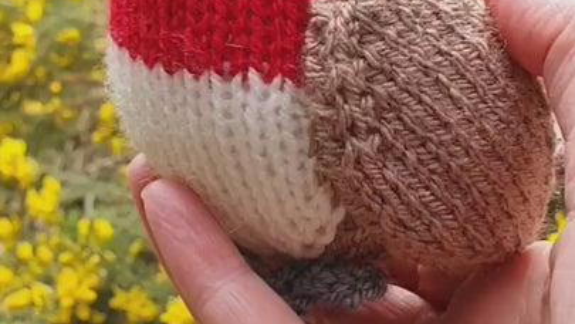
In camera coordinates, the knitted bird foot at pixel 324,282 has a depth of 37.4 cm.
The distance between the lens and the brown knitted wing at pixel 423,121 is 35.3 cm.
